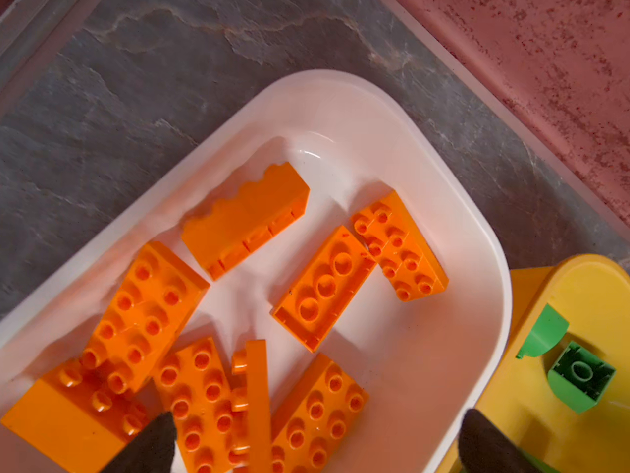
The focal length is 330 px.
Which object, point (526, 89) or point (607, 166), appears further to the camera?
point (607, 166)

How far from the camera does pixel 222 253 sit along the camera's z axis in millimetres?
160

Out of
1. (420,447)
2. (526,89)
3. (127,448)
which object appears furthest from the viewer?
(526,89)

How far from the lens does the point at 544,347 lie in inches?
8.98

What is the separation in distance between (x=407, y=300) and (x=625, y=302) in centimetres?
13.7

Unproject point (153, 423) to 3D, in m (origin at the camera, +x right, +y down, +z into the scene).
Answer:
(-0.041, 0.044, 0.085)

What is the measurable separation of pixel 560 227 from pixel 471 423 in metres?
0.257

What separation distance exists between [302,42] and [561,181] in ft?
0.782

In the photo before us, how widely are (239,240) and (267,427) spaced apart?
0.086 metres

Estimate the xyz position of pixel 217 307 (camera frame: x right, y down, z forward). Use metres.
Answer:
(-0.054, 0.037, 0.185)

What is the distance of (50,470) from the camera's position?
15.6 cm

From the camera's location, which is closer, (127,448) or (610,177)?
(127,448)

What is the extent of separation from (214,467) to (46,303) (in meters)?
0.111

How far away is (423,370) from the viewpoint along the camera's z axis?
18.6 cm

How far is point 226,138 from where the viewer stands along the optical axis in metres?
0.130

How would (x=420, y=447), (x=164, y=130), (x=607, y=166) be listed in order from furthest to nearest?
1. (x=607, y=166)
2. (x=164, y=130)
3. (x=420, y=447)

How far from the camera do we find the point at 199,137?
19.1cm

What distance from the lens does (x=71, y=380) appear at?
13.9 cm

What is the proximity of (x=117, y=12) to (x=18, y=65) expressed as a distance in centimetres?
8.4

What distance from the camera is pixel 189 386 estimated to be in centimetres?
16.8

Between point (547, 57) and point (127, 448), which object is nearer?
point (127, 448)

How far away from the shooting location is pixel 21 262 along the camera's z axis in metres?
0.161

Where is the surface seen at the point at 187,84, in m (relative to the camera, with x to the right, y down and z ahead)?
(-0.072, -0.081, 0.190)
